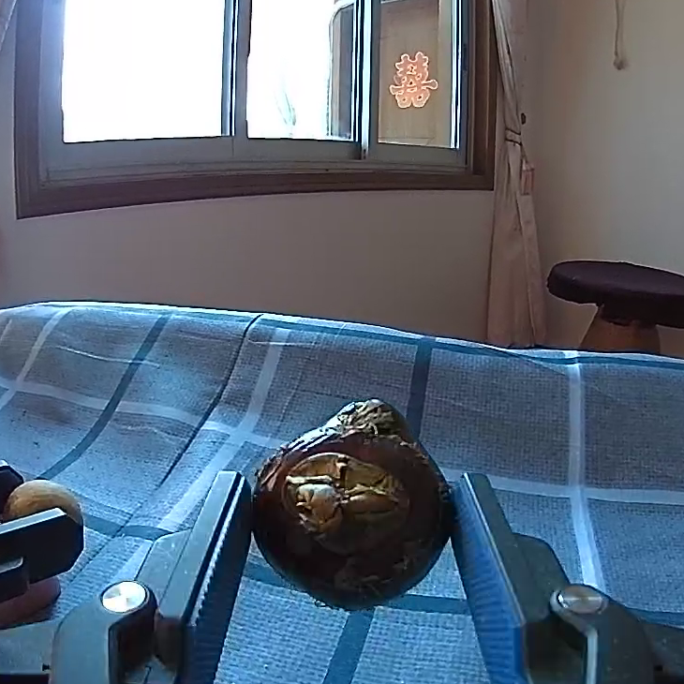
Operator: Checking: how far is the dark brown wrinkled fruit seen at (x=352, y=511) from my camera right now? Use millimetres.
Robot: 108
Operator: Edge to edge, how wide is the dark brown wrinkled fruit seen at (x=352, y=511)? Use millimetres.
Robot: 40
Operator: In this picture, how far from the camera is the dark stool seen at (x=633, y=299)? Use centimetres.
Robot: 174.5
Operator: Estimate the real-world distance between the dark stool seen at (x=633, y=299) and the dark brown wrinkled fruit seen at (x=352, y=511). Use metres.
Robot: 1.903
